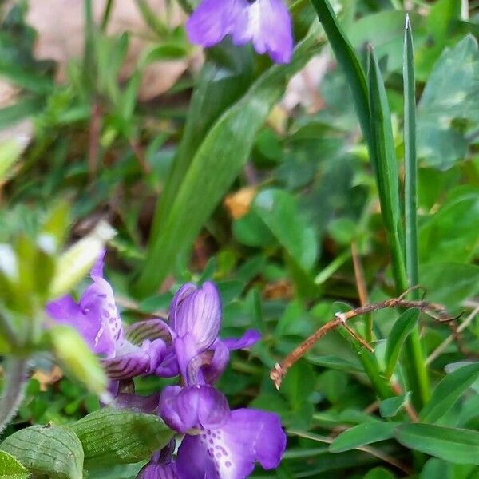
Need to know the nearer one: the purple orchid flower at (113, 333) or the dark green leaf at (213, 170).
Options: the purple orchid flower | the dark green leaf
the purple orchid flower
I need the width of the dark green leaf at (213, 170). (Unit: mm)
9 mm
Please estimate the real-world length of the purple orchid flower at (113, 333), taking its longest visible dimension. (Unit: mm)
20 mm
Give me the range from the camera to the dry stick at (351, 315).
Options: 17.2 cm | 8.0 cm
17.2 cm
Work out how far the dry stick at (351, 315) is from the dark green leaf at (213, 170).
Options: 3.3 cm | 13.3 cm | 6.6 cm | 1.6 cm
6.6 cm
